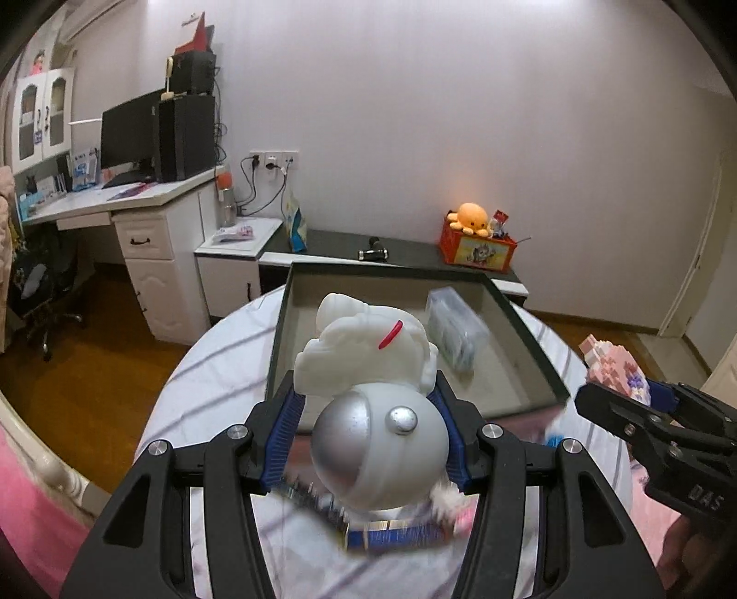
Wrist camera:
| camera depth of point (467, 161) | 45 inches |
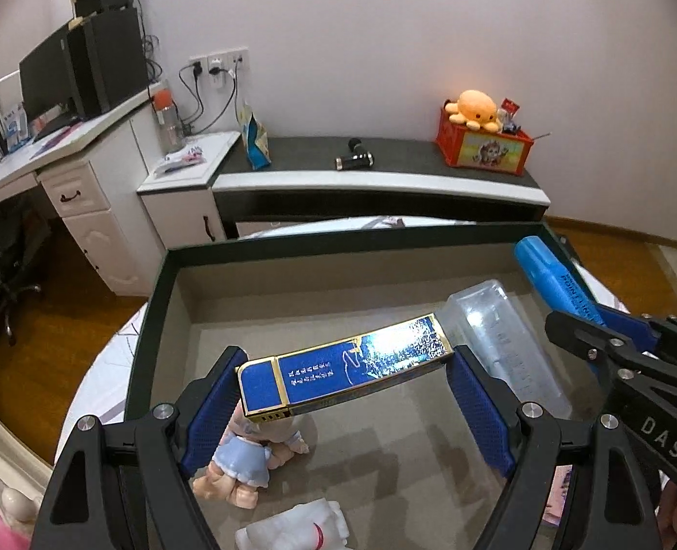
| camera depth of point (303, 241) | 7 inches |
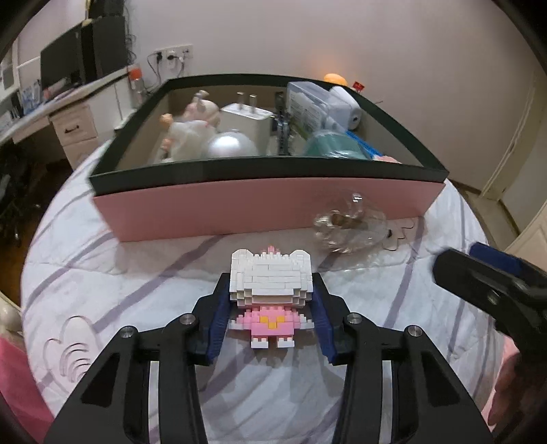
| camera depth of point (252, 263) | 4 inches |
